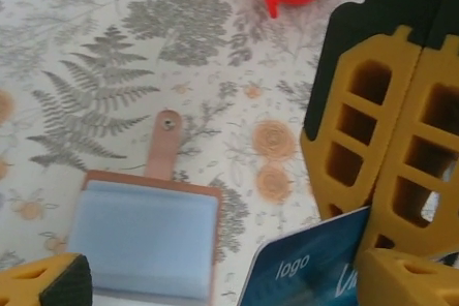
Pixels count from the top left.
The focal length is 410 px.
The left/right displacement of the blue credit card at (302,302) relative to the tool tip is 20 mm to the right.
